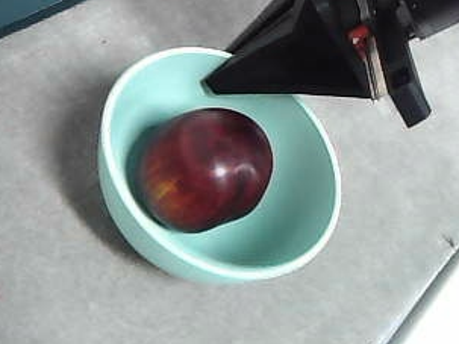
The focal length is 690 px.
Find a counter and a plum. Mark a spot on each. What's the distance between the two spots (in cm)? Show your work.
Counter: at (8, 341), depth ≈ 29.7 cm
Plum: at (203, 170), depth ≈ 31.2 cm
Offset in the image plane ≈ 11.3 cm
Depth offset = 31.2 - 29.7 = 1.5 cm
Total distance = √(offset in the image plane² + depth offset²) = √(11.3² + 1.5²) = 11.4 cm
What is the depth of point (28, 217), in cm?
32.5
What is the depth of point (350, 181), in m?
0.417
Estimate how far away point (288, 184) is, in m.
0.360
